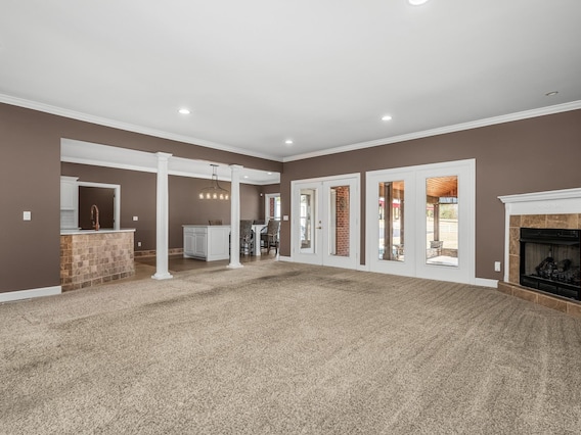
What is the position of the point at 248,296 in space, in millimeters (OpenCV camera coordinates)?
(-596, 1119, 4376)

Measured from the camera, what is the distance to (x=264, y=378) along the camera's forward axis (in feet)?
6.85

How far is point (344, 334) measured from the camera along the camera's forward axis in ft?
9.51

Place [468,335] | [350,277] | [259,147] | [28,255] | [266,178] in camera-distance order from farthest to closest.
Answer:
[266,178] > [259,147] > [350,277] > [28,255] > [468,335]

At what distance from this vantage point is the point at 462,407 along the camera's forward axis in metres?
1.74

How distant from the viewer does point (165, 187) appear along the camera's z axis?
5912 millimetres

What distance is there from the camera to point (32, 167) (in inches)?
174

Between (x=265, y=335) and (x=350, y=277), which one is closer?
(x=265, y=335)

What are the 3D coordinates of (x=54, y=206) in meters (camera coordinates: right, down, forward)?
(-3.48, -0.16, 4.63)

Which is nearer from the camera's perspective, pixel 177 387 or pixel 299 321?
pixel 177 387

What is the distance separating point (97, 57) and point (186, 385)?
127 inches

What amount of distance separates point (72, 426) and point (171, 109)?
163 inches

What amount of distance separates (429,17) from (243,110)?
2.87 metres

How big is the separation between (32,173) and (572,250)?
7266 millimetres

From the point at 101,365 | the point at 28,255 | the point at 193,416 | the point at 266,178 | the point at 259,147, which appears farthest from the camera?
the point at 266,178

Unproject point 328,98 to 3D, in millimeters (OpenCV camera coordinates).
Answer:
(526, -1626, 4224)

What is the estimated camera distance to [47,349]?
8.52 feet

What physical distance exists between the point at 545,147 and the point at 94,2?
5.69 metres

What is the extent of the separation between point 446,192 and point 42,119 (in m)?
6.53

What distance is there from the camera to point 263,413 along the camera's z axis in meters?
1.71

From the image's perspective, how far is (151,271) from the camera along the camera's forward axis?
268 inches

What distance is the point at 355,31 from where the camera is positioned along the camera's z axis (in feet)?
8.83

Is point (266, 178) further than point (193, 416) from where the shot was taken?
Yes
